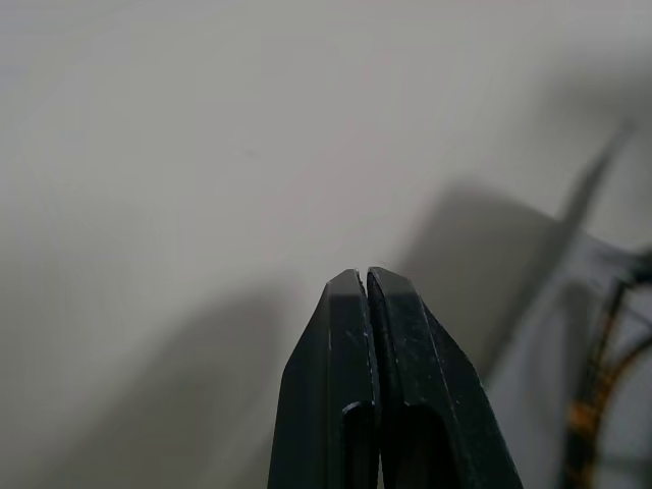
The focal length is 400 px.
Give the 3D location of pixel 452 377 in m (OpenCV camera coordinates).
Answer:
(0.020, 0.021, 0.063)

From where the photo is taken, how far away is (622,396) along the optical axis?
12.8 cm

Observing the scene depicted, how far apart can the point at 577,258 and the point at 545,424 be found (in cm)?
6.2

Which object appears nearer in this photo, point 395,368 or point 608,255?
point 395,368

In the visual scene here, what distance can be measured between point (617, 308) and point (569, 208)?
0.041m

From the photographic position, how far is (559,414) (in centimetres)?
12.4

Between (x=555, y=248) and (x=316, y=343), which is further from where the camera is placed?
(x=555, y=248)

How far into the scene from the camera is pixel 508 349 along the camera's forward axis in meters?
0.130

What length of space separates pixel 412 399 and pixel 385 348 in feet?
0.037

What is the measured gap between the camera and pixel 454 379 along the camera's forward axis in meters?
0.063

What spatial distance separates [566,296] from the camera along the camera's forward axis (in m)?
0.141

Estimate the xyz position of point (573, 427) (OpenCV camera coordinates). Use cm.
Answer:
(7.6, 5.6, 12.2)

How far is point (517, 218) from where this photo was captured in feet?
0.506

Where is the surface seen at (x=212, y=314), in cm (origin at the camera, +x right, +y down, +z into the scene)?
(-3.4, 2.0, 12.0)

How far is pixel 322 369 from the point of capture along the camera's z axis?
0.212 feet

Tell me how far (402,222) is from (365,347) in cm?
8.9

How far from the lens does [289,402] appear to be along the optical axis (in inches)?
2.39

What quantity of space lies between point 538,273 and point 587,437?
5.4cm

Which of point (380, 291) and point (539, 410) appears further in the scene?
point (539, 410)

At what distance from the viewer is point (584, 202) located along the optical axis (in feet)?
0.525
